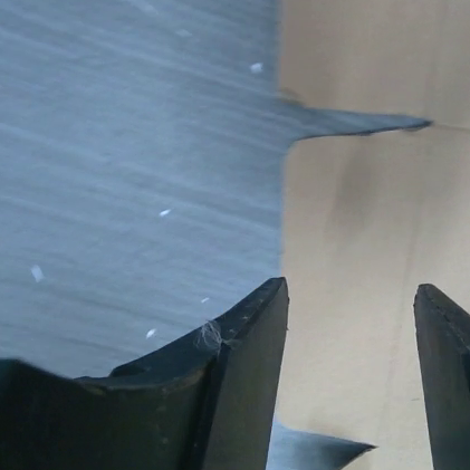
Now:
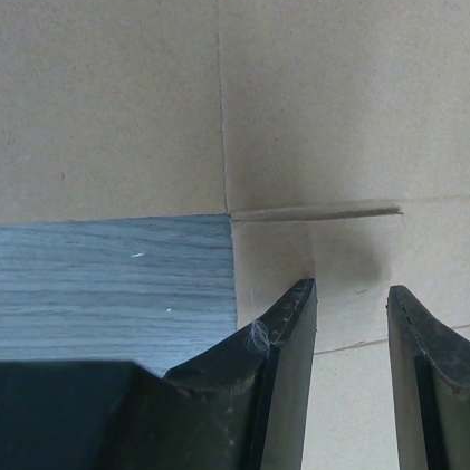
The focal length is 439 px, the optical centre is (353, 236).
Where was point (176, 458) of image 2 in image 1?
on the gripper
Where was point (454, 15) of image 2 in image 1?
out of view
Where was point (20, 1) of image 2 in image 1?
out of view
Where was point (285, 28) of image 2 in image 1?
out of view
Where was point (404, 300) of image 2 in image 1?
on the gripper
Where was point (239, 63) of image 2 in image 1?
out of view
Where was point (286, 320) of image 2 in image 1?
on the gripper
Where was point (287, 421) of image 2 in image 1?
on the gripper
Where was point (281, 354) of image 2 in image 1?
on the gripper
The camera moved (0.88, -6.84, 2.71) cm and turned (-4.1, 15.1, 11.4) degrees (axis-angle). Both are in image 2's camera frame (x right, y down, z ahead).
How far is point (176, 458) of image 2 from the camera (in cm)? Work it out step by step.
Same point in image 1: it moves with the camera, so can't triangulate
Depth ≈ 4.2 cm
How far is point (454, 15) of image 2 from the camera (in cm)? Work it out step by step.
Same point in image 1: out of view, so can't triangulate
Depth ≈ 12.9 cm
